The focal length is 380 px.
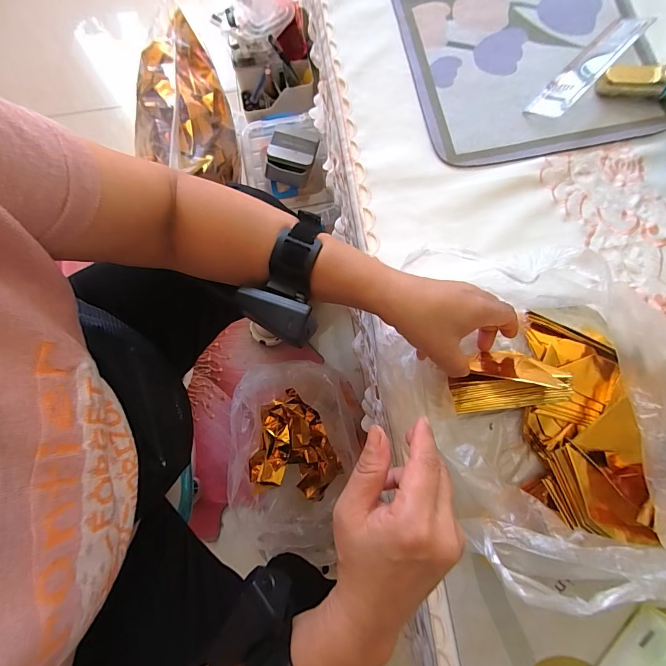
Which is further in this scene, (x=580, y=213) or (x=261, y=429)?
(x=261, y=429)

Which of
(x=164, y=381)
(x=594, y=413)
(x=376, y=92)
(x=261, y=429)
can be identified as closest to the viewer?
(x=594, y=413)

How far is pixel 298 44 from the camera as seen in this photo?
0.86 meters

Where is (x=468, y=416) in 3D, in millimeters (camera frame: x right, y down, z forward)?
(131, 82, 365)

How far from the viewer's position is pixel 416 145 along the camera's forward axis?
427mm

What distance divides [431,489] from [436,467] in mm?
16

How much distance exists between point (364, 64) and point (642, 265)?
0.39 metres

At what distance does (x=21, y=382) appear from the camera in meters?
0.21

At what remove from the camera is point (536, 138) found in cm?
42.6

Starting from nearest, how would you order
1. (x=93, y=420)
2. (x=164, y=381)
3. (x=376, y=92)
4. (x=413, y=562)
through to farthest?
(x=413, y=562) → (x=93, y=420) → (x=164, y=381) → (x=376, y=92)

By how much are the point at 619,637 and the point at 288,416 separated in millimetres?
472

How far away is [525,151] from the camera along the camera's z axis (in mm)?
421

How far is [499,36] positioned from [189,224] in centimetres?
44.4

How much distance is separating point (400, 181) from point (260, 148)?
45.0 cm

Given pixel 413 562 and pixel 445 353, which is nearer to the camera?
pixel 413 562

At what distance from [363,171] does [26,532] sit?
1.363ft

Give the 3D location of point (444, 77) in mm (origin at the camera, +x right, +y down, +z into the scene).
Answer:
(132, -302, 444)

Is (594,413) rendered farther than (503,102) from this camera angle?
No

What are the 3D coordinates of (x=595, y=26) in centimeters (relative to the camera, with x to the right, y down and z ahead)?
(32.1, -37.4, 45.9)

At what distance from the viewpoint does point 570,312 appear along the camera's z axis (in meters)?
0.40

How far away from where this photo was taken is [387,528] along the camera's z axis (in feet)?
0.71

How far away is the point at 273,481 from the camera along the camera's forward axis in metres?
0.63

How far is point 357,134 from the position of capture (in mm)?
430
